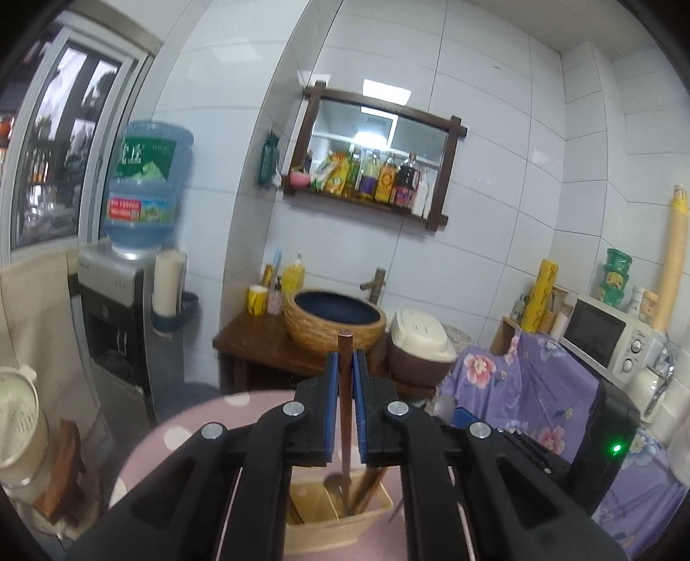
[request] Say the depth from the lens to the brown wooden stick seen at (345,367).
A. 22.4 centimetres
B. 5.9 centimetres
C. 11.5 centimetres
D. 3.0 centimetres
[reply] C
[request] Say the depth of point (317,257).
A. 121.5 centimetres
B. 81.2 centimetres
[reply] A
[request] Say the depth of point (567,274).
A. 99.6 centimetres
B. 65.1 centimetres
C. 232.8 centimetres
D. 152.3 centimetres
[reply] A
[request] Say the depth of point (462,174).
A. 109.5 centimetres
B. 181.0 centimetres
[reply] A
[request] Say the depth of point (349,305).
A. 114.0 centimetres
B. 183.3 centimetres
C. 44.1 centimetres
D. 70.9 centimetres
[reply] A
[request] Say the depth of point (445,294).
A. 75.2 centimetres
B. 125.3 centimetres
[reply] B
